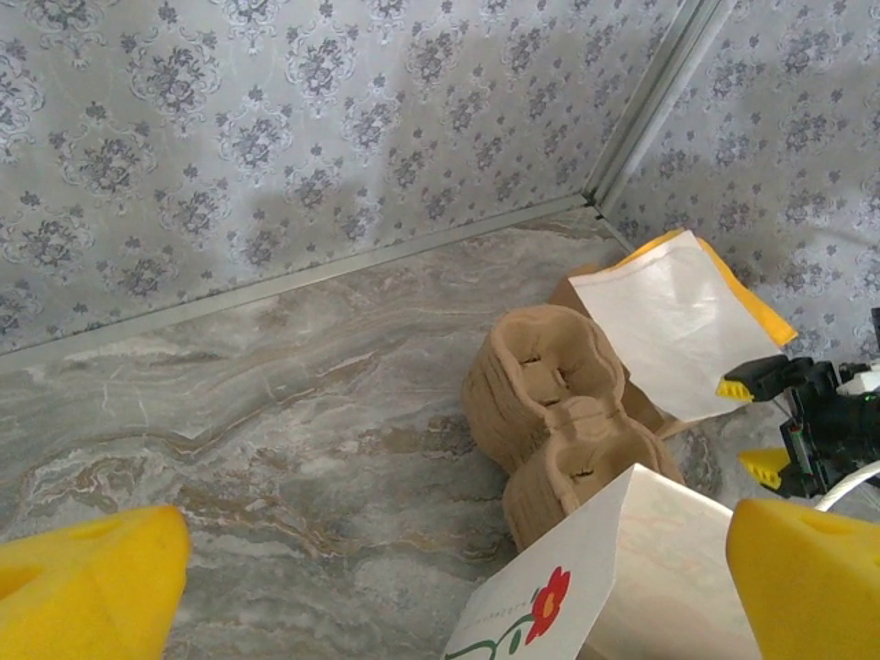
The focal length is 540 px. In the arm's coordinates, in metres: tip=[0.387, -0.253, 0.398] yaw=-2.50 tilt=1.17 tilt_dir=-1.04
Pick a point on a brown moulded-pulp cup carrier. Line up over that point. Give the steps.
Brown moulded-pulp cup carrier: pixel (550, 414)
Where the gripper would land: below the image
Offset right in the image ≈ 0.138 m
Offset up in the image ≈ 0.189 m
Image right, in the arm's axes = (cos(yaw), sin(yaw)) = (cos(-2.50), sin(-2.50)) = (-0.801, -0.598)
Image up, in the arm's axes = (-sin(yaw), cos(yaw)) = (0.598, -0.801)
Move = offset right × image right + offset up × image up = 0.138 × (-0.801, -0.598) + 0.189 × (0.598, -0.801) = (0.002, -0.234) m
Goal = tip + move = (0.387, -0.253) + (0.002, -0.234) = (0.389, -0.487) m
Length of the move = √(0.002² + (-0.234)²) = 0.234 m
Lined up before the move (within 0.02 m)? 0.234 ≥ 0.02, so no
